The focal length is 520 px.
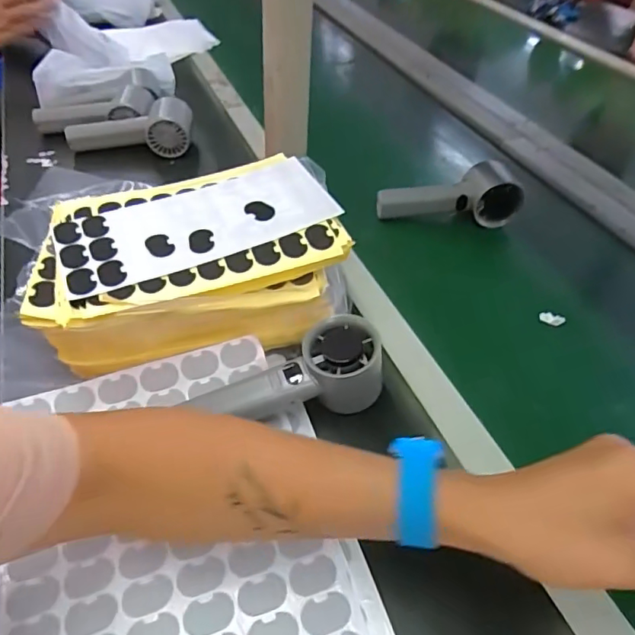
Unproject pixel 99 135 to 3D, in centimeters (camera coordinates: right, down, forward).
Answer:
(-28.7, -23.9, 68.8)

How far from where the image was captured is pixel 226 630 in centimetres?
29.9

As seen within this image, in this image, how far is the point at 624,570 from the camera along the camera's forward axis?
0.23 metres

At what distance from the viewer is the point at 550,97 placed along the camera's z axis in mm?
1465

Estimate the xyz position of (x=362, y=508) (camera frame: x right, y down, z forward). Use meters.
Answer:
(0.023, 0.098, 0.268)

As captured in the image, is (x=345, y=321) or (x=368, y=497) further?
(x=345, y=321)

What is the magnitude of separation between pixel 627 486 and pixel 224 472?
190 millimetres

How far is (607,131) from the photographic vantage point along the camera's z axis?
1107 millimetres

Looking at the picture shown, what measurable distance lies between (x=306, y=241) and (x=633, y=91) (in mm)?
976

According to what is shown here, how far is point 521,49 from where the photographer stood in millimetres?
1907

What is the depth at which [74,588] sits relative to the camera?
1.036 ft

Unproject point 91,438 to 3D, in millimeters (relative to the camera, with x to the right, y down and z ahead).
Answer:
(-117, 63, 272)

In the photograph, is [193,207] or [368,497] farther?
[193,207]

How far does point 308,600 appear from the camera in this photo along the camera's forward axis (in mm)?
311

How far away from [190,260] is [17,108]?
29.86 inches

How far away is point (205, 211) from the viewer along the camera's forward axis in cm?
45.3

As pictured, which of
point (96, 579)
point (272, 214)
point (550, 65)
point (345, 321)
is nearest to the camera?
point (96, 579)

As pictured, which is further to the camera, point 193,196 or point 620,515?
point 193,196

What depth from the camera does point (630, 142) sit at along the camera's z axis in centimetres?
104.2

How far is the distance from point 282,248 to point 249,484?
199 millimetres

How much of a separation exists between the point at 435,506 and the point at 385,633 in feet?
0.32

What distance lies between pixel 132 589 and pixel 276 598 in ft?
0.28

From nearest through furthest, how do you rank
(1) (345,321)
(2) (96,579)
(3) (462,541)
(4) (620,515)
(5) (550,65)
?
1. (4) (620,515)
2. (3) (462,541)
3. (2) (96,579)
4. (1) (345,321)
5. (5) (550,65)
